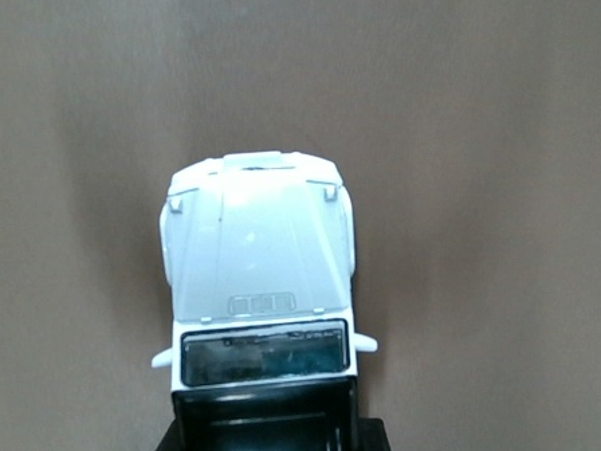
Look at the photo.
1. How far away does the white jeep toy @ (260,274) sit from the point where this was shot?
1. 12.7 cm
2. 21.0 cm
1.
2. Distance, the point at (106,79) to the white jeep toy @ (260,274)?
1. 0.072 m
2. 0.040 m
1.
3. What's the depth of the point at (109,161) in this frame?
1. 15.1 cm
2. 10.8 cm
1.
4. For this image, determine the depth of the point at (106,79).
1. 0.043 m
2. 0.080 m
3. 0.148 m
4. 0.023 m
3.
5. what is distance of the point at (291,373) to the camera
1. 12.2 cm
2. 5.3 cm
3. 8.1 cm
1.
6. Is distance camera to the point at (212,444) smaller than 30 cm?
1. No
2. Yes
2.
